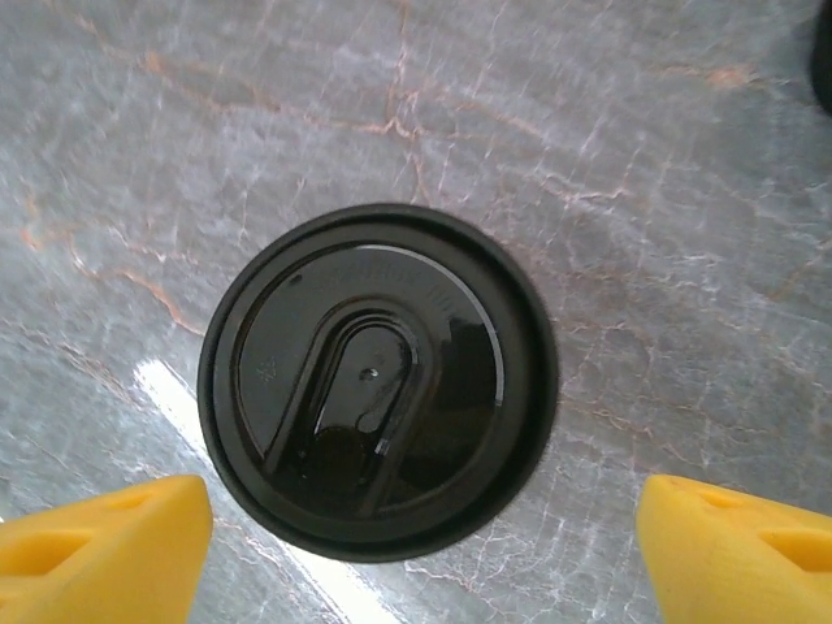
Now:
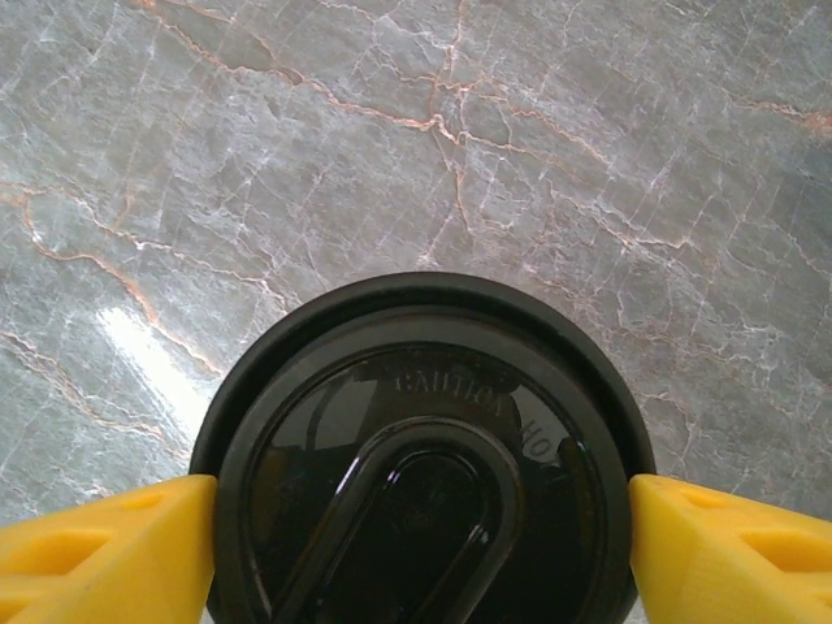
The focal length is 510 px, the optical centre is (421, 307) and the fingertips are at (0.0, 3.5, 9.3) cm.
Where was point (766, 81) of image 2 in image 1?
[669, 50]
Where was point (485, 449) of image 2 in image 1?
[403, 311]
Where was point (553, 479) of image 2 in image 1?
[458, 325]
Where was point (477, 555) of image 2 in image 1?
[414, 388]
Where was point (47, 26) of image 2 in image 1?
[78, 97]
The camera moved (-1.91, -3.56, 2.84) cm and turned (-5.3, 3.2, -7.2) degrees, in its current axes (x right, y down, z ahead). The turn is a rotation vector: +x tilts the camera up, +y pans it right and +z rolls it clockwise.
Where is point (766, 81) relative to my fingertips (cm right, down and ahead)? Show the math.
Same point in image 1: (669, 50)
Lens distortion: small
With the camera's turn undone = (669, 50) rotated by (5.3, -3.2, 7.2) degrees = (679, 29)
Parallax in x = 679 - 766 = -87 px
Pixels from centre = 679 - 421 = 258 px
Depth = (focal length * move right - pixels from centre * move ahead) / parallax = (510 * (-1.91) - 258 * 2.84) / (-87) = (-974.1 - 732.72) / (-87) = -1706.82 / (-87) = 19.6 cm
Right of the camera ≈ 13.4 cm
Down from the camera ≈ -8.9 cm
From the fingertips = (right, down, depth) - fingertips = (13.4, -8.9, 19.6) - (0.0, 3.5, 9.3) = (13.4, -12.4, 10.3) cm
Would closing now pinch that exact spot? no
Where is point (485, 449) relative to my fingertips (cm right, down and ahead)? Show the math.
Same point in image 1: (403, 311)
Lens distortion: small
With the camera's turn undone = (403, 311) rotated by (5.3, -3.2, 7.2) degrees = (377, 260)
Parallax in y = 260 - 449 = -189 px
Pixels from centre = 260 - 307 = -47 px
Depth = (focal length * move down - pixels from centre * move ahead) / parallax = (510 * (-3.56) - (-47) * 2.84) / (-189) = (-1815.6 - (-133.48)) / (-189) = -1682.12 / (-189) = 8.9 cm
Right of the camera = (x - centre x) * depth / focal length = (485 - 421) * 8.9 / 510 = 1.1 cm
Down from the camera = (y - centre y) * depth / focal length = (449 - 307) * 8.9 / 510 = 2.5 cm
From the fingertips = (right, down, depth) - fingertips = (1.1, 2.5, 8.9) - (0.0, 3.5, 9.3) = (1.1, -1.0, -0.4) cm
Would closing now pinch that exact spot? maybe
